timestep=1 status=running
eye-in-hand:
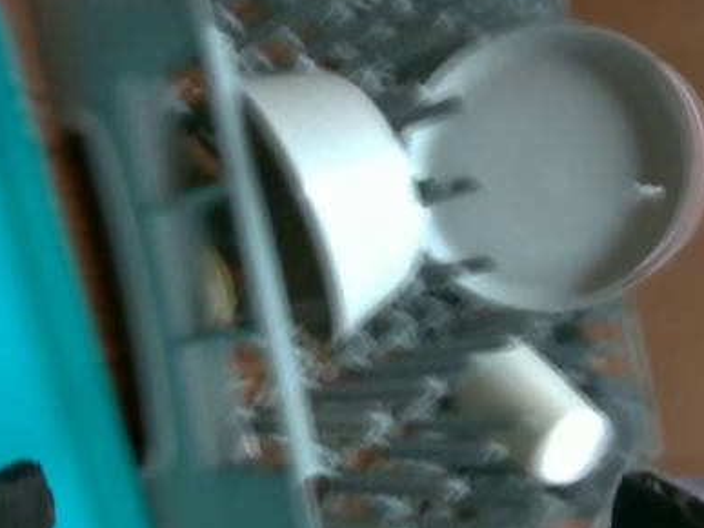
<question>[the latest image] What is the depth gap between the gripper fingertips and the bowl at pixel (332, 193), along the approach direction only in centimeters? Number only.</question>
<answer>12</answer>
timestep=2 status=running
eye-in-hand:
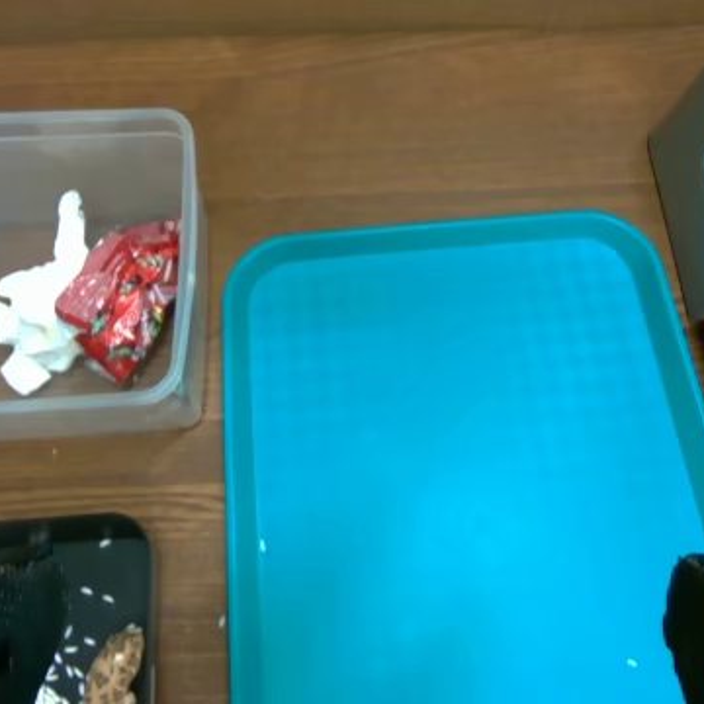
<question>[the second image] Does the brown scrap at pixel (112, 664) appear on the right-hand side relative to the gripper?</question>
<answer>No.</answer>
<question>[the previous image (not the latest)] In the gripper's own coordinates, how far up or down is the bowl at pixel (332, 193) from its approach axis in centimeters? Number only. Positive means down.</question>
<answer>-1</answer>
